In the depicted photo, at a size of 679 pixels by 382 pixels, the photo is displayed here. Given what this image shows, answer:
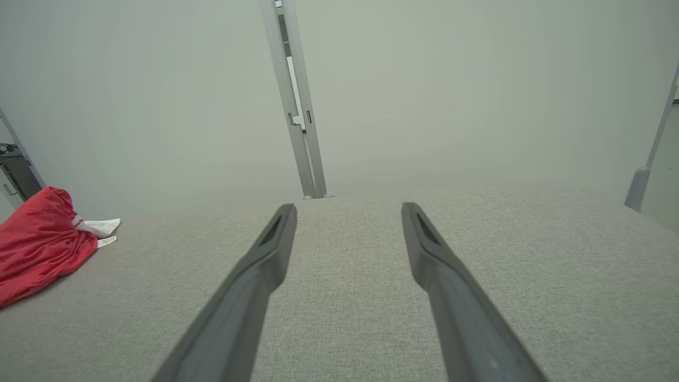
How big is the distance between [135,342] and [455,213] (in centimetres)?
42.2

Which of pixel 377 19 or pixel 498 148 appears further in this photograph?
pixel 498 148

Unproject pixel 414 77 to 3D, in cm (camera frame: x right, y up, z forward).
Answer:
(19.4, 29.1, 67.1)

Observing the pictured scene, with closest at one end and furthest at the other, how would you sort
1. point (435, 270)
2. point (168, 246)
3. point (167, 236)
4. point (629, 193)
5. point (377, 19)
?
point (435, 270) → point (168, 246) → point (167, 236) → point (377, 19) → point (629, 193)

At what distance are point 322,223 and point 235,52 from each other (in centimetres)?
55.8

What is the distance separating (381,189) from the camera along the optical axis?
806 millimetres

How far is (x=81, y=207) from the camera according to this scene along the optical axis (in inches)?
37.11

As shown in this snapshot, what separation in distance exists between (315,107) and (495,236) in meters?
0.56

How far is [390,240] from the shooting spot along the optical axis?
347 millimetres

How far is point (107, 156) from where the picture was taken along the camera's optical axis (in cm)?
84.8

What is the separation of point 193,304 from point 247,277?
10.96 inches

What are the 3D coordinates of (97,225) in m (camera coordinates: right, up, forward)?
(-0.462, -0.066, 0.487)

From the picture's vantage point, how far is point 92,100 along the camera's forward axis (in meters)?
0.77

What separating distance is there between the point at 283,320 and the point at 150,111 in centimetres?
81.5

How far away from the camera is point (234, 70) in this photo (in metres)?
0.71

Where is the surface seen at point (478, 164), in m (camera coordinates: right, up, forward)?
(0.401, 0.075, 0.746)

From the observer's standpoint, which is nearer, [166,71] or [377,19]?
[377,19]

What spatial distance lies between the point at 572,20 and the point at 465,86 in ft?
0.89

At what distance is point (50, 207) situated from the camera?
387 millimetres

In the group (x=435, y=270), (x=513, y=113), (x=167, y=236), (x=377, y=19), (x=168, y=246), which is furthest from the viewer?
(x=513, y=113)

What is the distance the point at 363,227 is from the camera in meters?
0.38

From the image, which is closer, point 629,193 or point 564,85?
point 564,85

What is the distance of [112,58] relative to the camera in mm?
720
